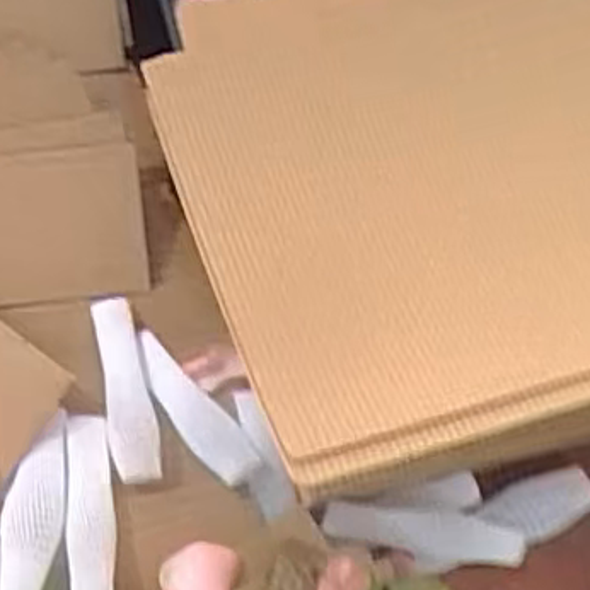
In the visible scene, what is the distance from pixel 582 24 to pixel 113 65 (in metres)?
0.262

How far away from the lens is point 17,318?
0.551m

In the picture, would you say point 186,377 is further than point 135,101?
No

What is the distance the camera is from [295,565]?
50.1cm

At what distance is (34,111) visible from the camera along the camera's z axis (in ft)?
1.840

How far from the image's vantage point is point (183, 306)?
555 mm

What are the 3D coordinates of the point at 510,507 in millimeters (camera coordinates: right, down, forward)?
(113, 111, 549)

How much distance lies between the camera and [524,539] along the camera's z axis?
0.547 m

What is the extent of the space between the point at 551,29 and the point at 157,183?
0.231 meters

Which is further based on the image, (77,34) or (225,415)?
(77,34)

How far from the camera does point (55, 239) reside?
1.813 feet

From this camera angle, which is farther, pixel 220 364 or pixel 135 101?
pixel 135 101

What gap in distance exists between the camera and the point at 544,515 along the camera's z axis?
55.0 centimetres

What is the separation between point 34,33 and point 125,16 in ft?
0.170

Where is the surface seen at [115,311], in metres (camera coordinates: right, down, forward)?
(-0.095, 0.009, 0.550)

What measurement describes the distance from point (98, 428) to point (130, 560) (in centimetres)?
6.7

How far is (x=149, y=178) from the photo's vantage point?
0.590 meters

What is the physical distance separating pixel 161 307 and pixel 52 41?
0.161 metres

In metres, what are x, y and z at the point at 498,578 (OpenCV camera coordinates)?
(0.106, 0.148, 0.546)

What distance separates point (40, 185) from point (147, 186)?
0.063 meters

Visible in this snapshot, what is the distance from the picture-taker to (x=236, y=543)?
1.671 feet
